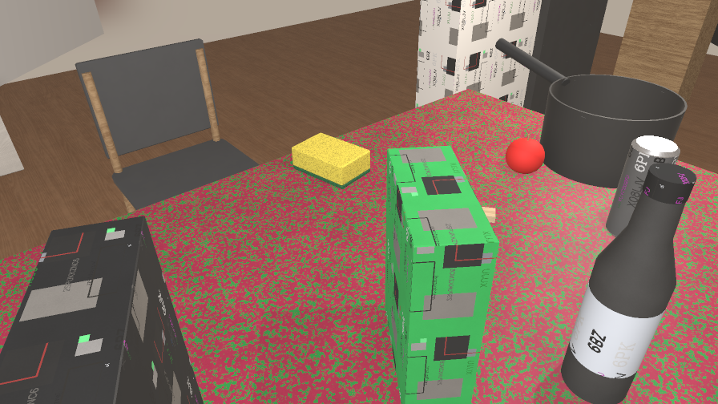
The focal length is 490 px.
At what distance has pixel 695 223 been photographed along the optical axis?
687 millimetres

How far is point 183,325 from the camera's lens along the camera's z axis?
1.790 ft

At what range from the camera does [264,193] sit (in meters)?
0.77

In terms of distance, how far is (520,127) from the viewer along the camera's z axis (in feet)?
3.15

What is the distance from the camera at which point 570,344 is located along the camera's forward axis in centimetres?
46.0

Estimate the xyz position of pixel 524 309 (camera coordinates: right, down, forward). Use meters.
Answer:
(0.188, 0.121, 0.558)

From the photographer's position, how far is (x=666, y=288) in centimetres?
37.9

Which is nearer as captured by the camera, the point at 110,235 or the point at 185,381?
the point at 110,235

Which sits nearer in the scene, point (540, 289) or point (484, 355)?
point (484, 355)

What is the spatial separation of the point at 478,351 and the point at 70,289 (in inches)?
11.67

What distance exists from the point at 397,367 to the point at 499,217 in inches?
12.59

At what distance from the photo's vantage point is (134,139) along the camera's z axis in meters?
1.74

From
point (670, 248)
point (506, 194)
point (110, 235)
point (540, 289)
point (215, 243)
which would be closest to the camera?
point (110, 235)

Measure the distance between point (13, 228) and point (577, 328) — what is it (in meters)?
2.55

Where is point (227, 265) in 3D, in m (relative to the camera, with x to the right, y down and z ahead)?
(-0.168, 0.082, 0.629)

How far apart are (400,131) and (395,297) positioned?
21.59 inches

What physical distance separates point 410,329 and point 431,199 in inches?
4.02

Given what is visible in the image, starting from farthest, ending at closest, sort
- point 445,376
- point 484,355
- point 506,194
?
point 506,194, point 484,355, point 445,376

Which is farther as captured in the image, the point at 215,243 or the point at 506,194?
the point at 506,194

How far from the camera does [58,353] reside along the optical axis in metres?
0.24

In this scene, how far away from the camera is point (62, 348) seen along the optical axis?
0.811ft

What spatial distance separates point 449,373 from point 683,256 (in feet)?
1.35

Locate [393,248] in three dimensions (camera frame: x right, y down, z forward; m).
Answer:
(0.031, 0.043, 0.454)
